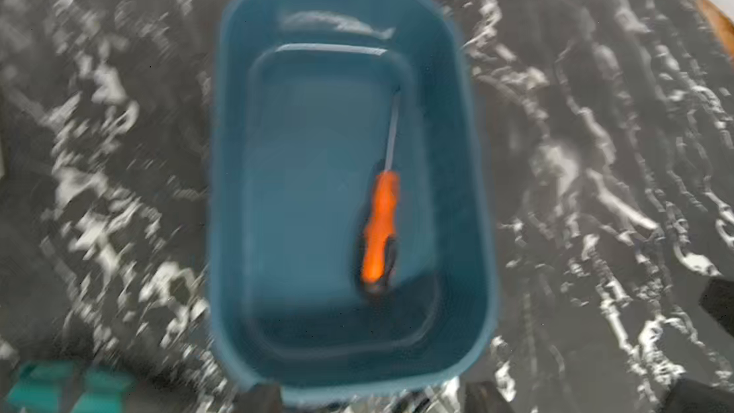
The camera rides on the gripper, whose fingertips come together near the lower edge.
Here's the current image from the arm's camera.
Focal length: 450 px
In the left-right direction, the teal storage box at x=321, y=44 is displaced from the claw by 44 mm left.
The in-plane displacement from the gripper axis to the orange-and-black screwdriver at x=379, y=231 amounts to 2 mm right and 99 mm down.
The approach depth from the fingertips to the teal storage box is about 296 mm.
